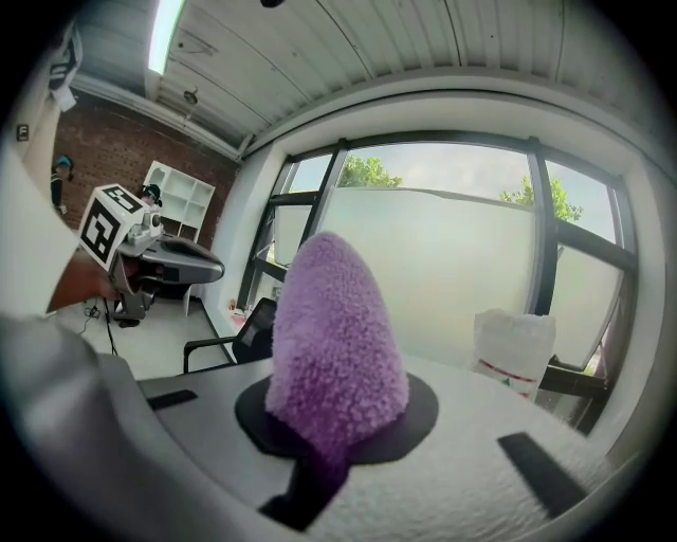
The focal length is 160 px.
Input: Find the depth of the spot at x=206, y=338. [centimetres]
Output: 156.1 cm
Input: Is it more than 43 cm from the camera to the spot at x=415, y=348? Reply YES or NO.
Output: YES
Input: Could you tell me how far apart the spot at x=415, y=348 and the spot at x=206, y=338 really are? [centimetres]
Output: 230.7 cm
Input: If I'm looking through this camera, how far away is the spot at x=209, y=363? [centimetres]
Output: 124.1 cm
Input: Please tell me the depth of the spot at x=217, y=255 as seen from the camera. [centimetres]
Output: 202.5 cm
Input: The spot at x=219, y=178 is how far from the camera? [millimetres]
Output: 2171 mm
